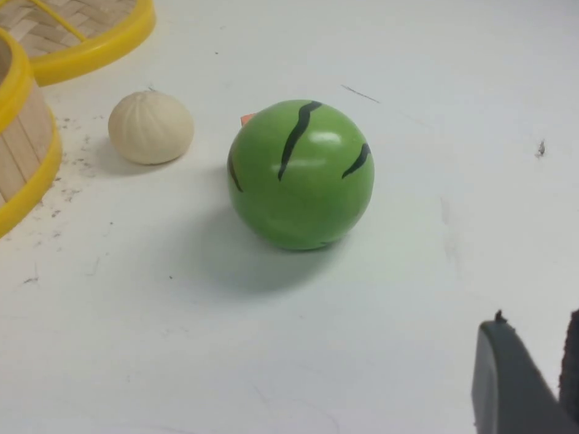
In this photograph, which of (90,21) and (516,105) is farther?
(90,21)

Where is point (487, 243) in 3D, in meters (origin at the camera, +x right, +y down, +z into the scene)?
(0.105, 0.014, 0.290)

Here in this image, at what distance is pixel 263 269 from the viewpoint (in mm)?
290

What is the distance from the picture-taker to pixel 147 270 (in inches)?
11.74

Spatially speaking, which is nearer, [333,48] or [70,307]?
[70,307]

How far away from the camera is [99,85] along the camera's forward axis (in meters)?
0.457

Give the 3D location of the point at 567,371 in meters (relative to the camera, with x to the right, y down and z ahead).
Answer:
(0.053, 0.030, 0.104)

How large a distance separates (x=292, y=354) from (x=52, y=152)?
0.715 ft

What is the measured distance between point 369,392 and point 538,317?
3.49 inches

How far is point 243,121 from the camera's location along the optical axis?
39.4 cm

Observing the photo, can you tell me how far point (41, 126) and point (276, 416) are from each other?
240mm

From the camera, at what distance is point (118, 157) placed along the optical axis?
378 mm

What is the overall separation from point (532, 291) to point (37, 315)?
0.794 feet

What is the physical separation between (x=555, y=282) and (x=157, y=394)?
19.4cm

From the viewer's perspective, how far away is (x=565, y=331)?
0.247m

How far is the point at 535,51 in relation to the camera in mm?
442

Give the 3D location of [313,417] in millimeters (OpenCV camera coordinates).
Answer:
(10, 82, 227)

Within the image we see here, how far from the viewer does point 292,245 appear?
279 millimetres

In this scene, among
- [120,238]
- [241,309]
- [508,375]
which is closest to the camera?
[508,375]

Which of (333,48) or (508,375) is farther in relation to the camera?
(333,48)

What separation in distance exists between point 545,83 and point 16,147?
35.6cm

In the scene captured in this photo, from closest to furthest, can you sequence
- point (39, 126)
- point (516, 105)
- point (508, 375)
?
point (508, 375) < point (39, 126) < point (516, 105)

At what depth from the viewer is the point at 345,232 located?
0.277 metres
